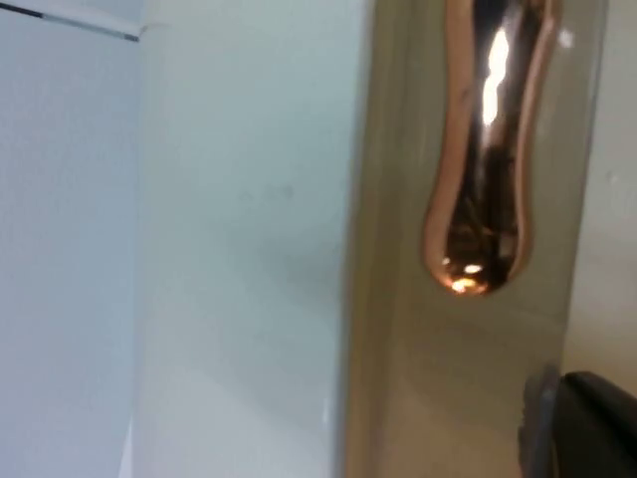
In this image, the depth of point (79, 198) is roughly 0.431 m.
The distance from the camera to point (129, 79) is 0.434 m.
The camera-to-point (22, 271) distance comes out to 0.414 m.
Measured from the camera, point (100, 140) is 0.431 m away.
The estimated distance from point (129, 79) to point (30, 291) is 0.163 m.
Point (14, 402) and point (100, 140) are 0.197 m apart.
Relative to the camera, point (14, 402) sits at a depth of 0.441 m.
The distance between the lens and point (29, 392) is 0.450 m.
